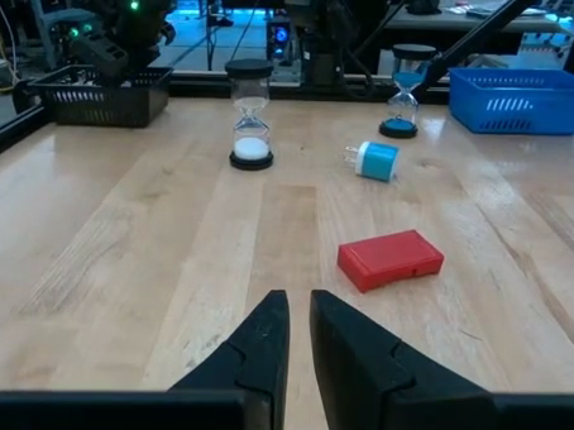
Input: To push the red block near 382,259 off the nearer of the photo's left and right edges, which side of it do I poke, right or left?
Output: left
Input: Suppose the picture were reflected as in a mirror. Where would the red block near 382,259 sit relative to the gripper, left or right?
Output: left
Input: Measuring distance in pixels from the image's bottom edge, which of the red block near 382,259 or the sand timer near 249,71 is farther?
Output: the sand timer
